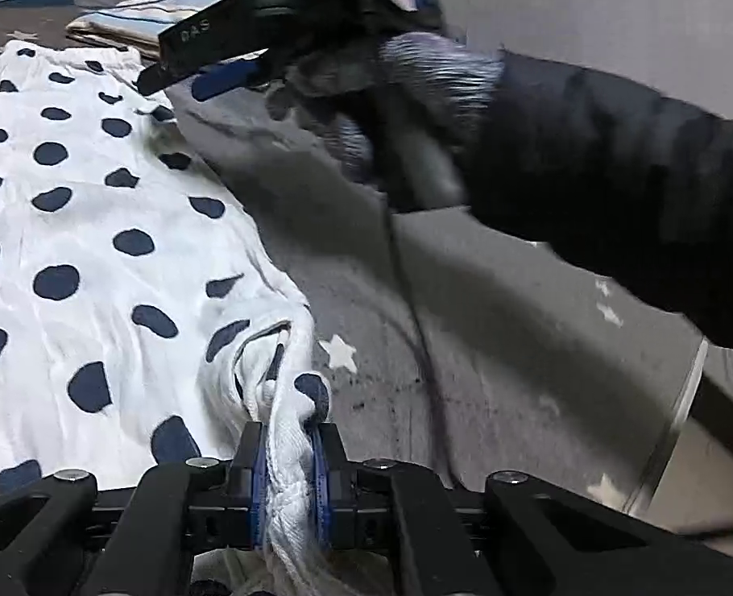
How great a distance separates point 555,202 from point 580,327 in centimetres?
13.6

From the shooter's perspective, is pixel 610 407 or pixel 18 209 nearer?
pixel 18 209

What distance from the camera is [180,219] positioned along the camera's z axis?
0.291 metres

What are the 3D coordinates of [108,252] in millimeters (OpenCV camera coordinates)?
(-116, -21, 254)

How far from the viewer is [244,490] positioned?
10.4 cm

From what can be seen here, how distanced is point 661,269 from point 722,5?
5.183 ft

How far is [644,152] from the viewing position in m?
0.255

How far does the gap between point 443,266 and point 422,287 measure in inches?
1.38

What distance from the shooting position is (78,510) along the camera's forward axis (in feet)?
0.266

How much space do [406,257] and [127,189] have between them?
0.169 m

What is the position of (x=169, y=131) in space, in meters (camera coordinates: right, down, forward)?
(-0.125, -0.108, 0.362)

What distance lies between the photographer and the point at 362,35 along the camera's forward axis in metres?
0.278

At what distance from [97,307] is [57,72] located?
26.5cm

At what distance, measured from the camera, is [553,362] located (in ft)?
1.115

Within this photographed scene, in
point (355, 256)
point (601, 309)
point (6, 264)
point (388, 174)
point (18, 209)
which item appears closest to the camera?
point (6, 264)

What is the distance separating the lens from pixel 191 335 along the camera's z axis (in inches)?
9.16

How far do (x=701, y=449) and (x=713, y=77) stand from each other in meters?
1.106

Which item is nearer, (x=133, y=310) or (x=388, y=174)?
(x=133, y=310)

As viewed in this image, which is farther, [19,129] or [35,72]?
[35,72]

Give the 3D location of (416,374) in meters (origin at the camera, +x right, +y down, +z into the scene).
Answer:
(0.024, 0.036, 0.283)

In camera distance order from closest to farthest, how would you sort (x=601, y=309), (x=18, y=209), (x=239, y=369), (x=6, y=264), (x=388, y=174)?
(x=239, y=369)
(x=6, y=264)
(x=18, y=209)
(x=388, y=174)
(x=601, y=309)

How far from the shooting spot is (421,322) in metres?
0.318

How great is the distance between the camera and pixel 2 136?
29.9 centimetres
